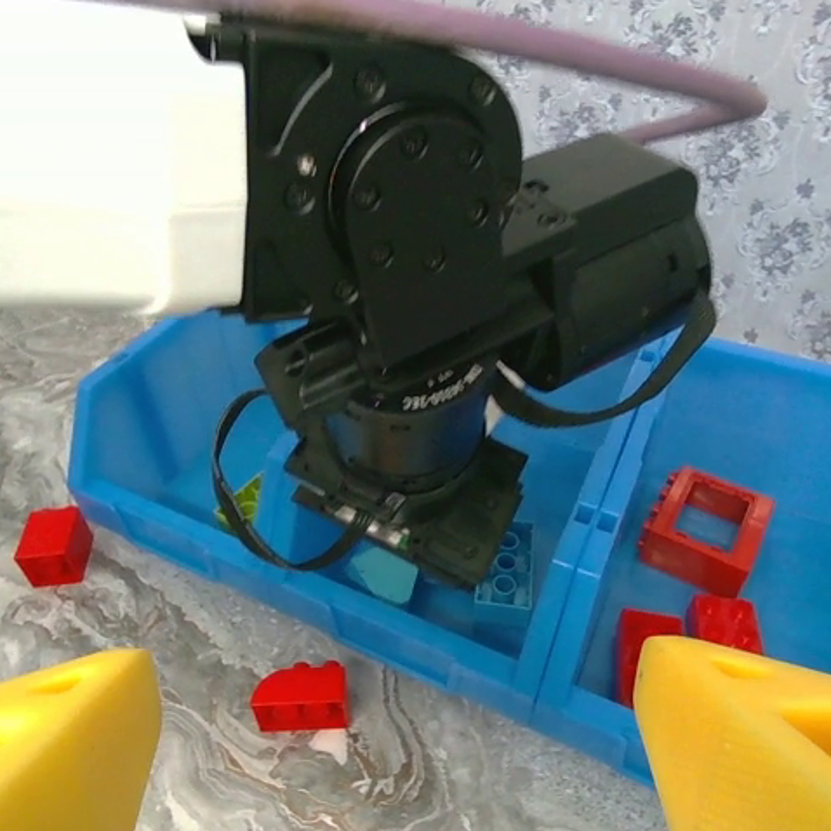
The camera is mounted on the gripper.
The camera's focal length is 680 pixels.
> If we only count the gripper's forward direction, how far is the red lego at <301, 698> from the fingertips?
roughly 17.7 cm
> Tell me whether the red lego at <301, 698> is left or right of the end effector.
left
